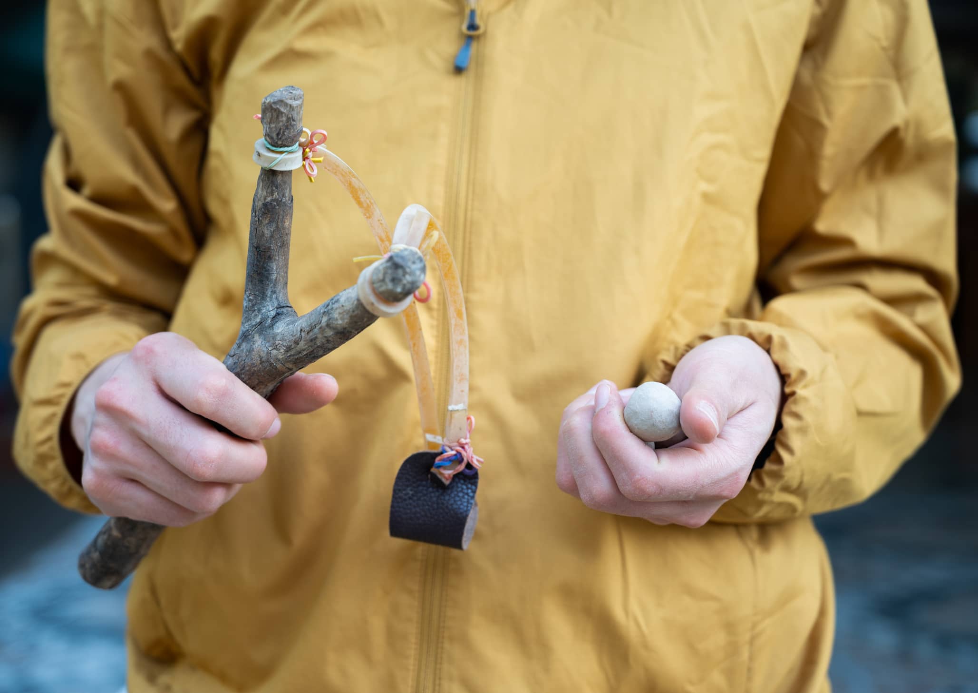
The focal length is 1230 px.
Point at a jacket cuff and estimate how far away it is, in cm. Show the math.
Location: (800, 433)
Edge pixels: (755, 322), (818, 511)
Size in pixels = sqrt((818 - 755)^2 + (511 - 322)^2) = 199 px
Physical size ≈ 9.7 cm
Depth = focal length * physical size / size in pixels = 1230 * 9.7 / 199 = 60.0 cm
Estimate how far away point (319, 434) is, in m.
0.620
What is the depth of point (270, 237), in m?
0.521
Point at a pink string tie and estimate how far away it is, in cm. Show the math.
Location: (459, 455)
Edge pixels: (446, 477), (474, 418)
Size in pixels = sqrt((474 - 446)^2 + (477 - 418)^2) = 65 px
Physical size ≈ 3.1 cm
Depth = focal length * physical size / size in pixels = 1230 * 3.1 / 65 = 58.7 cm
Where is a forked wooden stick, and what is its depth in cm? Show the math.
Location: (266, 322)
Edge pixels: (110, 587), (301, 91)
Size in pixels = sqrt((301 - 110)^2 + (587 - 91)^2) = 532 px
Physical size ≈ 22.4 cm
Depth = focal length * physical size / size in pixels = 1230 * 22.4 / 532 = 51.8 cm
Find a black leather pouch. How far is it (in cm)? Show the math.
Location: (433, 504)
Edge pixels: (397, 473), (471, 537)
Size in pixels = sqrt((471 - 397)^2 + (537 - 473)^2) = 98 px
Physical size ≈ 4.6 cm
Depth = focal length * physical size / size in pixels = 1230 * 4.6 / 98 = 57.7 cm
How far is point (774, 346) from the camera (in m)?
0.600
